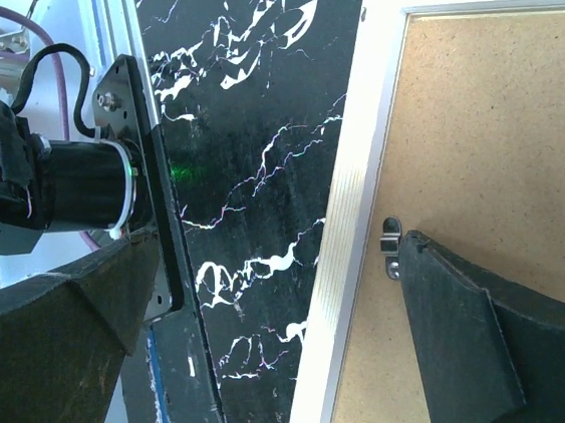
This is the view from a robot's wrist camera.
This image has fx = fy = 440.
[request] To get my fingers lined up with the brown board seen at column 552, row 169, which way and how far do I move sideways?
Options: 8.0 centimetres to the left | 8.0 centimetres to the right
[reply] 8.0 centimetres to the right
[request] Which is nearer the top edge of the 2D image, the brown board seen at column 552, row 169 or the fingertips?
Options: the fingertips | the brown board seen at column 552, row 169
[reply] the brown board seen at column 552, row 169
